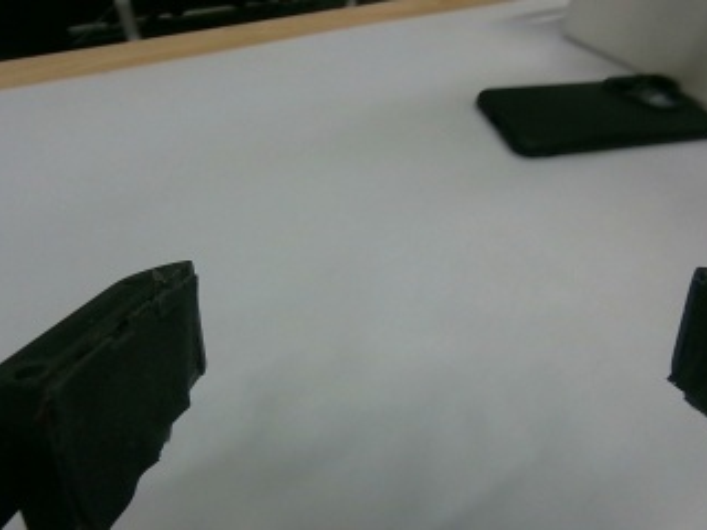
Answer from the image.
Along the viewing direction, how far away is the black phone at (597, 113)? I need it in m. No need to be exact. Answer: 0.32
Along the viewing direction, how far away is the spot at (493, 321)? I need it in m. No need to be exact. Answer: 0.21
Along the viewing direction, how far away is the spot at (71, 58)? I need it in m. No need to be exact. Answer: 0.41
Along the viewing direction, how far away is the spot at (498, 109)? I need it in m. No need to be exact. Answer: 0.32
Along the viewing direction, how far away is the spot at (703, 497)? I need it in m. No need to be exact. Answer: 0.16
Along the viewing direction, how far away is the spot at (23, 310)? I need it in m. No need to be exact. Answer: 0.21
